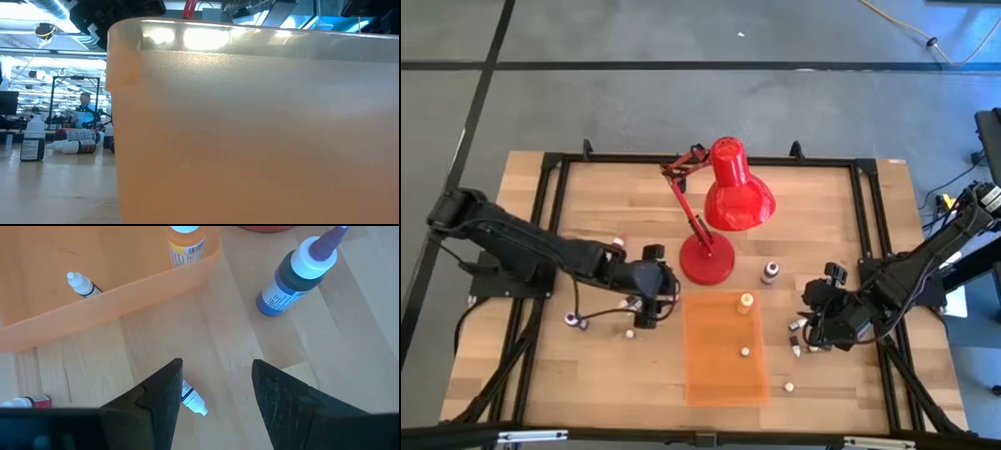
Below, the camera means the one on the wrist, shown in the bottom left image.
How far must the jaws travel forward to reach the level of the fallen bottle @ (x=194, y=400)? About 2.6 inches.
What's the planar correction from the current tool axis to the fallen bottle @ (x=194, y=400)? 0.6 inches left, then 2.7 inches down.
